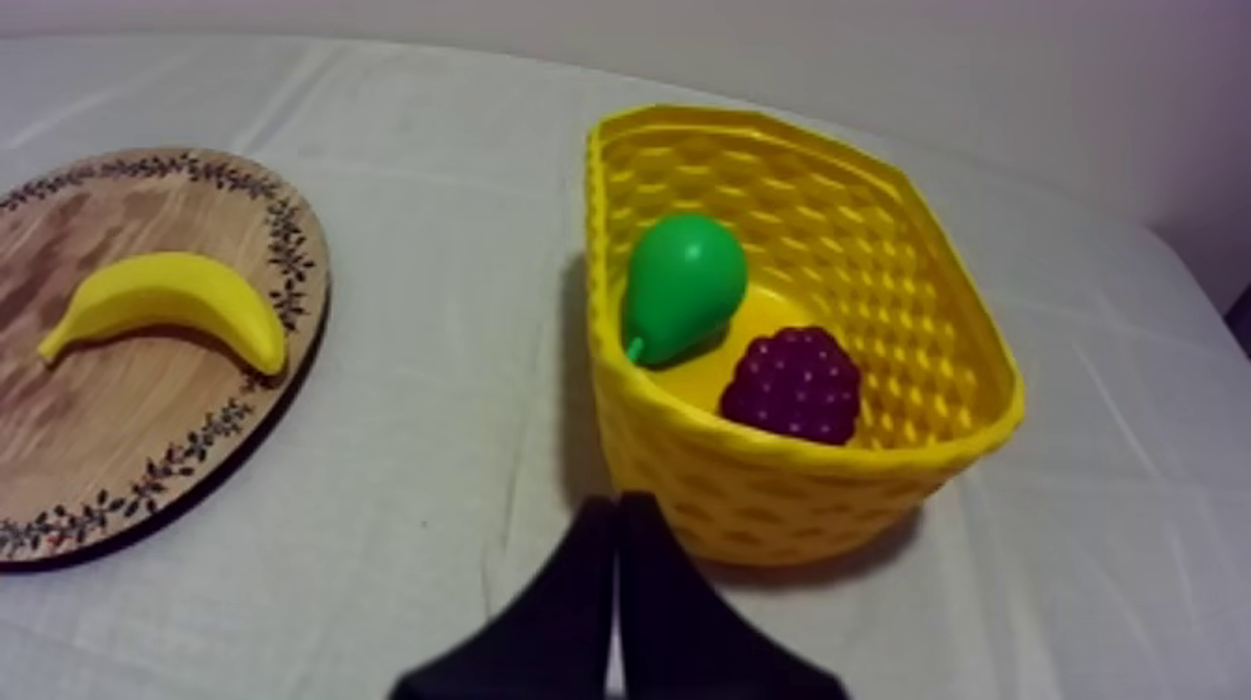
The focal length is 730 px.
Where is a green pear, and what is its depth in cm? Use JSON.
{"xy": [680, 283], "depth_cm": 34.8}
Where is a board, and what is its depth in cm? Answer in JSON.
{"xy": [112, 447], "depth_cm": 25.5}
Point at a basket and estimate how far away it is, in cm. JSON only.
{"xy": [820, 503], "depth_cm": 23.9}
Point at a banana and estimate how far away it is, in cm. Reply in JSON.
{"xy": [168, 304], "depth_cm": 29.3}
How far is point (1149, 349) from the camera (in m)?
0.502
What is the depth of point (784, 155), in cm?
37.9
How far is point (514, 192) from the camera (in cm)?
44.6
